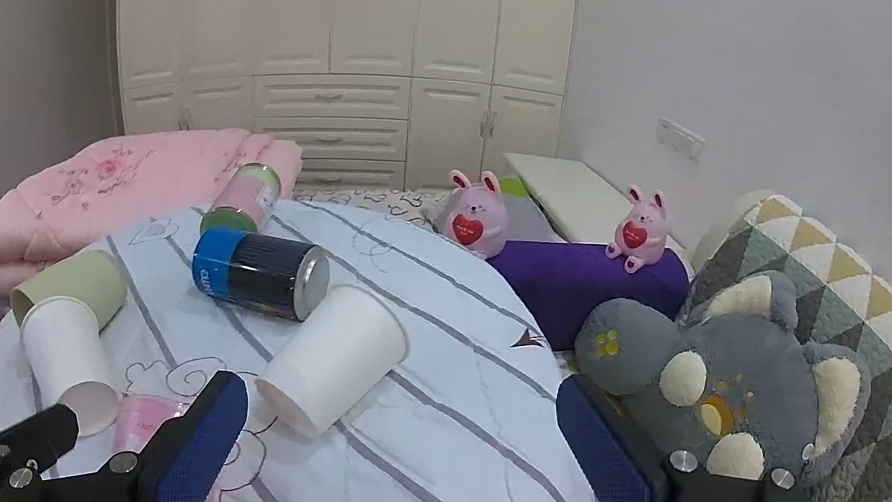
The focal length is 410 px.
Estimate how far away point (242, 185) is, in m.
0.429
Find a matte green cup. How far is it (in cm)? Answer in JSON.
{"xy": [89, 276], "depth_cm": 28.0}
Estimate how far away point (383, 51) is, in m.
1.754
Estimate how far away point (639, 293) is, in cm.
69.9
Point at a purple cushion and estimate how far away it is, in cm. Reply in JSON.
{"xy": [556, 279], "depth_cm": 70.1}
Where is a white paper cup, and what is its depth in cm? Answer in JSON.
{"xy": [352, 339], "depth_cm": 24.6}
